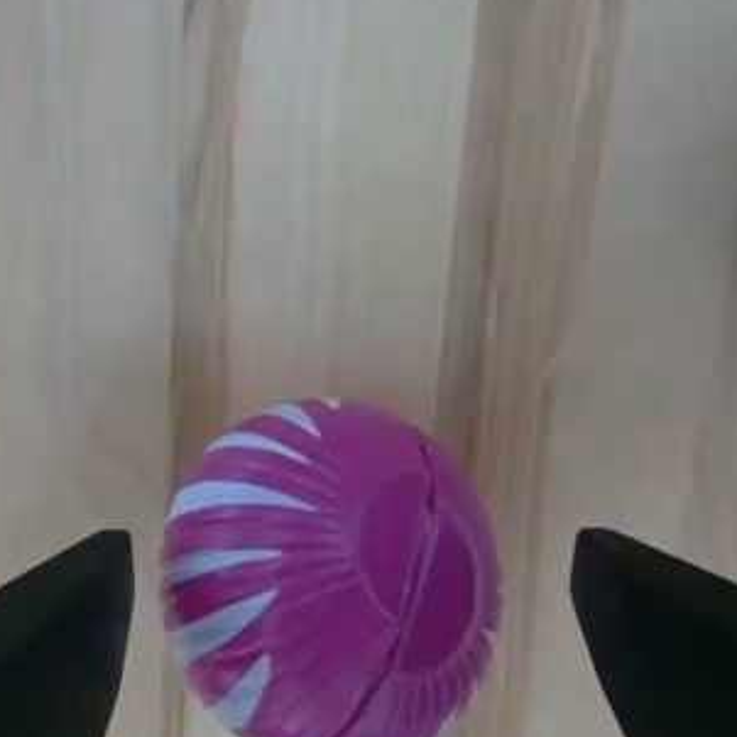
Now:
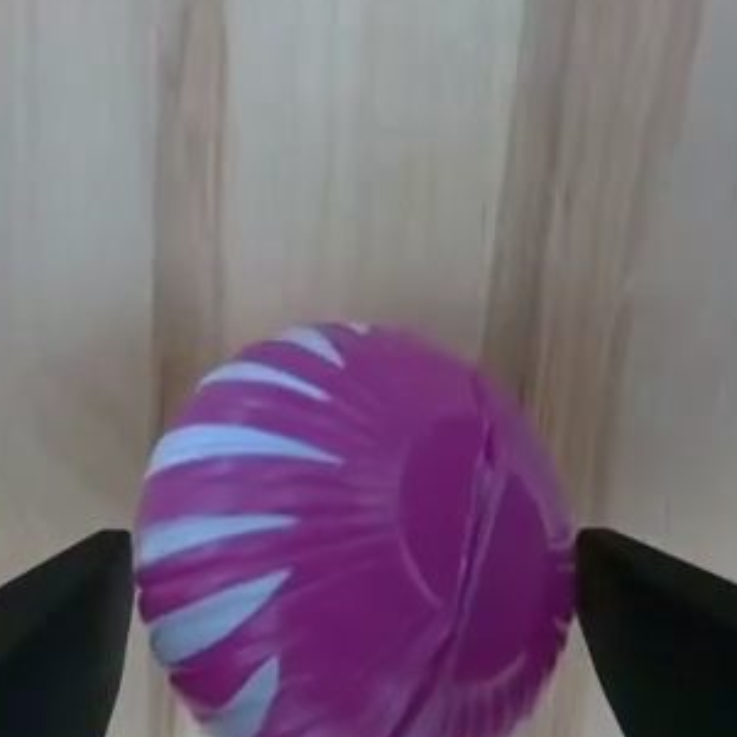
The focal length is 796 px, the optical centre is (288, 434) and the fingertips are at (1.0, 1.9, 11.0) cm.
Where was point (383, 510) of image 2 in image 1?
[347, 547]
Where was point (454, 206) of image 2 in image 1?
[411, 301]
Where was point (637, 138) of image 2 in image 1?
[554, 251]
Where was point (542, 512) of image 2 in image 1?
[471, 549]
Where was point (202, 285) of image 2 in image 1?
[210, 348]
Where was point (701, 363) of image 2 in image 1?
[611, 426]
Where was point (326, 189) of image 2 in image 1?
[312, 282]
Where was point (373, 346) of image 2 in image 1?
[342, 420]
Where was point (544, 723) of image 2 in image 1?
[493, 723]
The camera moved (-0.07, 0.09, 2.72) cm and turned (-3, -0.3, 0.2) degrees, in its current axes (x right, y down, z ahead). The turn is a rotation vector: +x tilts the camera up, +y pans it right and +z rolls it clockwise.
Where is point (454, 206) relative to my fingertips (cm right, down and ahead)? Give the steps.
Match in image 1: (411, 301)
Lens distortion: small
Without the rotation = (411, 301) rotated by (3, 0.3, -0.2) degrees = (416, 257)
Shift in y = 257 − 206 = 51 px
Pixels from centre = 257 − 434 = -177 px
Depth = (focal length × move down − pixels from centre × move ahead) / shift = (796 × 0.09 − (-177) × 2.72) / 51 = (71.64 − (-481.44)) / 51 = 553.08 / 51 = 10.8 cm
Right of the camera = (x − centre x) × depth / focal length = (454 − 288) × 10.8 / 796 = 2.3 cm
Down from the camera = (y − centre y) × depth / focal length = (206 − 434) × 10.8 / 796 = -3.1 cm
From the fingertips = (right, down, depth) − fingertips = (2.3, -3.1, 10.8) − (1.0, 1.9, 11.0) = (1.3, -5.0, -0.2) cm
Would the fingertips close on that exact spot? no
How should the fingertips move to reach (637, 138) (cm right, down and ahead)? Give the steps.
Match in image 1: (554, 251)
Lens distortion: small
Without the rotation = (554, 251) rotated by (3, 0.3, -0.2) degrees = (562, 205)
Shift in x = 562 − 637 = -75 px
Pixels from centre = 562 − 288 = 274 px
Depth = (focal length × move right − pixels from centre × move ahead) / shift = (796 × (-0.07) − 274 × 2.72) / (-75) = (-55.72 − 745.28) / (-75) = -801 / (-75) = 10.7 cm
Right of the camera = (x − centre x) × depth / focal length = (637 − 288) × 10.7 / 796 = 4.7 cm
Down from the camera = (y − centre y) × depth / focal length = (138 − 434) × 10.7 / 796 = -4.0 cm
From the fingertips = (right, down, depth) − fingertips = (4.7, -4.0, 10.7) − (1.0, 1.9, 11.0) = (3.7, -5.9, -0.3) cm
Would the fingertips close on that exact spot? no
